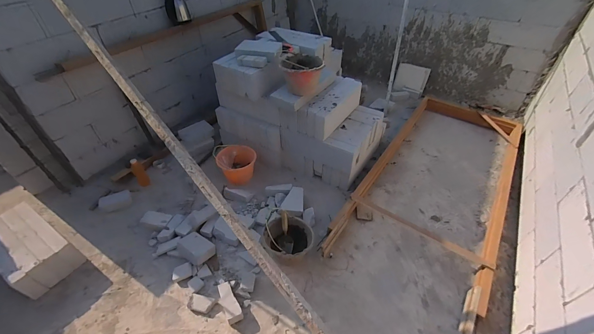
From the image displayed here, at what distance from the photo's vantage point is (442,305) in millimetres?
1448

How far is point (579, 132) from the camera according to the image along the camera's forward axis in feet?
4.64

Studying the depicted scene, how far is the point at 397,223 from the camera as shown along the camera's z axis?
5.792 feet

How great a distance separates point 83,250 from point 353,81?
81.51 inches

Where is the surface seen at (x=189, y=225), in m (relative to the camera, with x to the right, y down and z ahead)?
(-0.671, 0.362, 1.716)

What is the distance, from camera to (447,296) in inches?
58.00

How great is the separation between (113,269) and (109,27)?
1517 mm

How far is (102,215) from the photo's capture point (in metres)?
1.81

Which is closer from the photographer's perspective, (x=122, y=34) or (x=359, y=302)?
(x=359, y=302)

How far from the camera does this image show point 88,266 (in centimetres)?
159.0

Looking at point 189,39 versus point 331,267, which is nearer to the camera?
point 331,267

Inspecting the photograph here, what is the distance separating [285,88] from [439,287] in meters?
1.51

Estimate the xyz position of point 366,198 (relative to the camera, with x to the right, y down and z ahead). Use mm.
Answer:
(473, 212, 1869)

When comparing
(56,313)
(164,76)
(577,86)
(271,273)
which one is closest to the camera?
(271,273)

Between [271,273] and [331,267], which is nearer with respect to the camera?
[271,273]

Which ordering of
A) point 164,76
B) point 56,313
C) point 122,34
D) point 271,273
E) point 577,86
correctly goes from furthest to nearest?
point 164,76 > point 122,34 > point 577,86 > point 56,313 > point 271,273

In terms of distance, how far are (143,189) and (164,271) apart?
2.517 feet

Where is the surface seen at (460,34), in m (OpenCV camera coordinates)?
(1.384, -1.121, 2.335)

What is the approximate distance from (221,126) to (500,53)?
2.37 metres

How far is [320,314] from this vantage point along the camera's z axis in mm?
1424

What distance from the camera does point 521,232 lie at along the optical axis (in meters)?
1.63

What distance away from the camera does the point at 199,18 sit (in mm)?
2187

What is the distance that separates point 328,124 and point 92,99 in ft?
5.39
